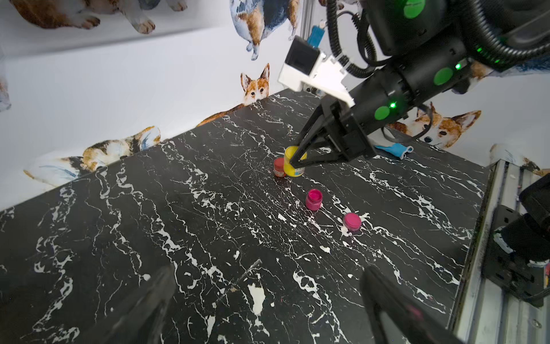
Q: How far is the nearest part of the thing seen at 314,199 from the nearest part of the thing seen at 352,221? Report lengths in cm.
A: 5.2
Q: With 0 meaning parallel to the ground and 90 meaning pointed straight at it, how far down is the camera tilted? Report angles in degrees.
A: 45
